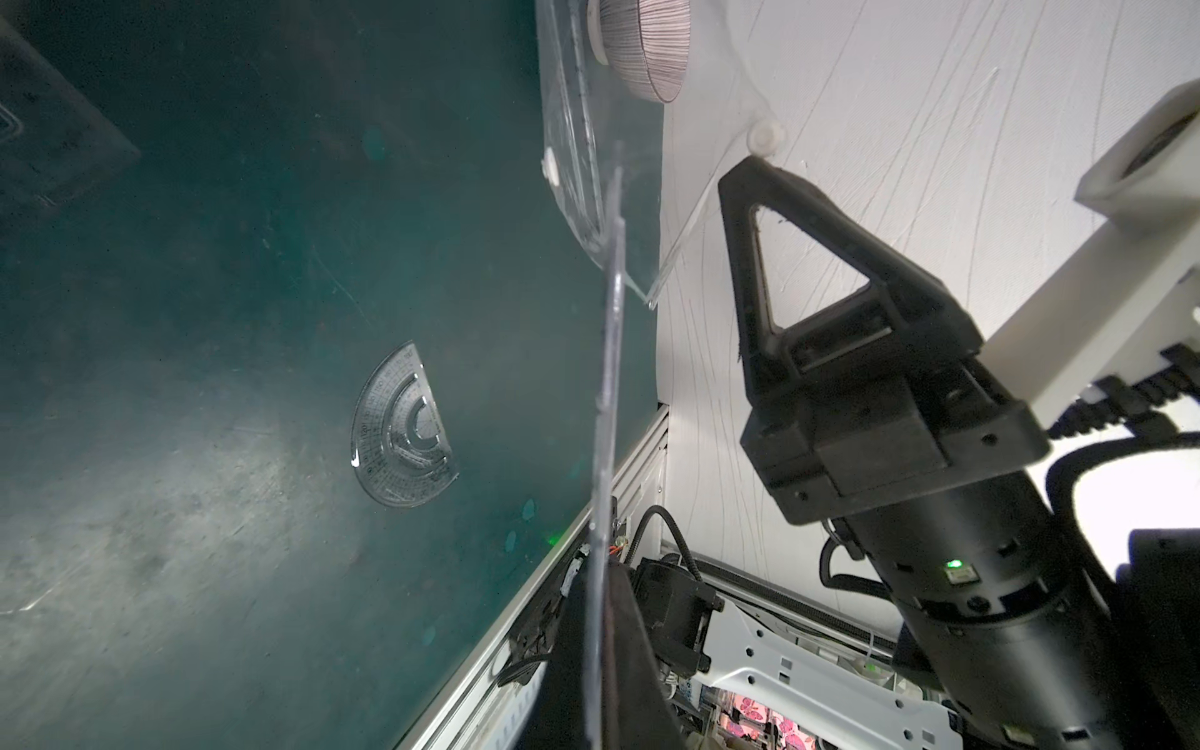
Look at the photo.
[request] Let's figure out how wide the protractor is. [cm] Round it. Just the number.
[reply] 5
